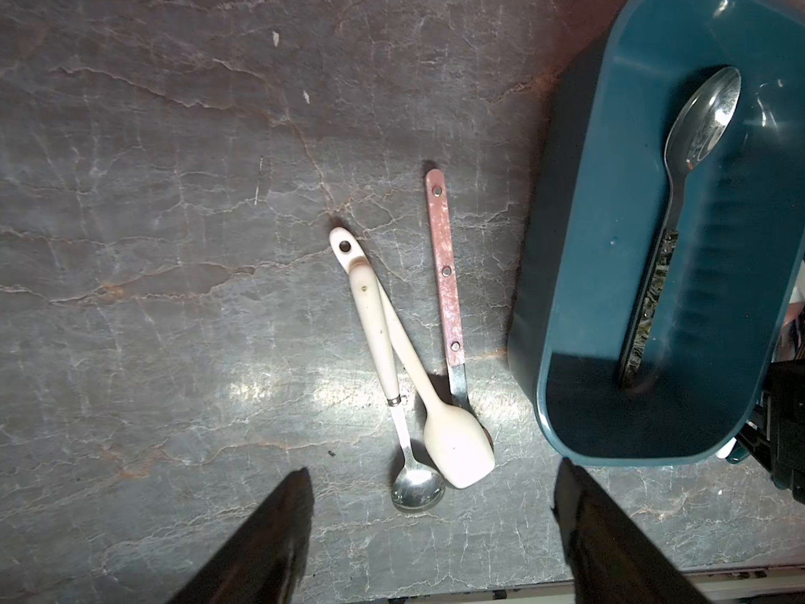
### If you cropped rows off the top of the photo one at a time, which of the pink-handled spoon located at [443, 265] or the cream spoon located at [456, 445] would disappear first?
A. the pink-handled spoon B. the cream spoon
A. the pink-handled spoon

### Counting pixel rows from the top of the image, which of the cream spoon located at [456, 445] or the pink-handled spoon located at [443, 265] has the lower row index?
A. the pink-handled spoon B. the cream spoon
A. the pink-handled spoon

